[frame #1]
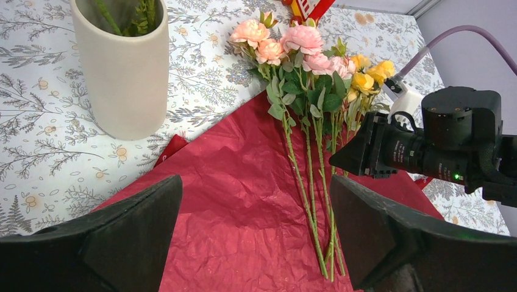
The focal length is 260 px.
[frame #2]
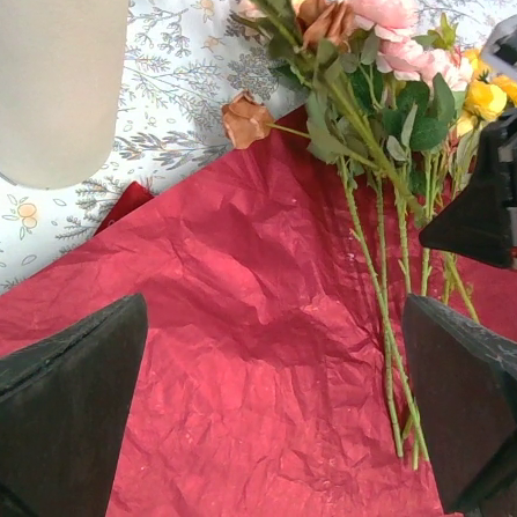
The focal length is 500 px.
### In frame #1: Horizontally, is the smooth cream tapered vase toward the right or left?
left

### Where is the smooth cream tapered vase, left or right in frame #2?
left

